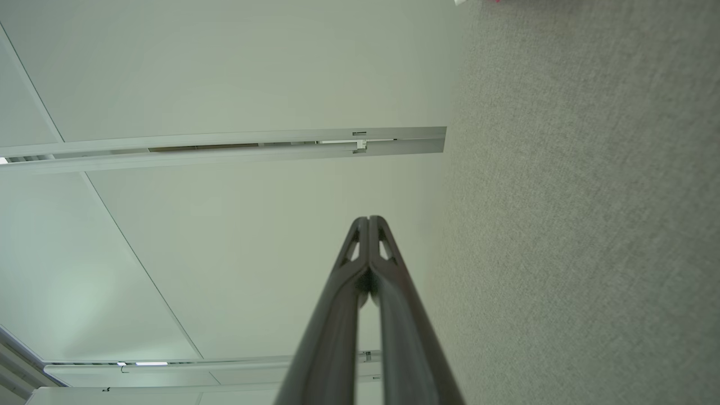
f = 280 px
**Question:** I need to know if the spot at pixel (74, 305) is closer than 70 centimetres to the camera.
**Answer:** no

